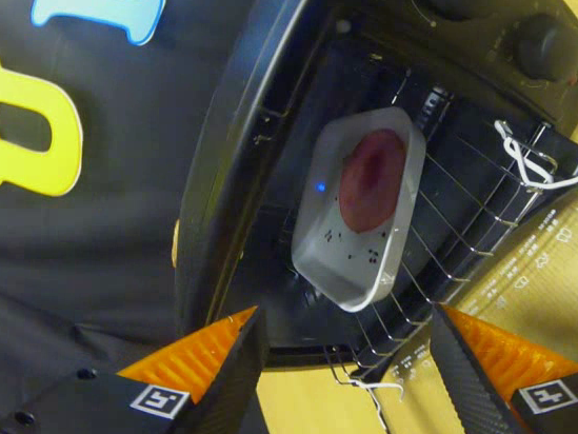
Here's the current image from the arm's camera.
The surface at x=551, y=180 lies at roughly 0.128 metres from the camera.
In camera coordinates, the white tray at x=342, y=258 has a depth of 0.282 metres.
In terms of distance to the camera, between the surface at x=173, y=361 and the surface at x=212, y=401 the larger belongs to the surface at x=173, y=361.
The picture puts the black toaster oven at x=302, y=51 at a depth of 0.101 metres.
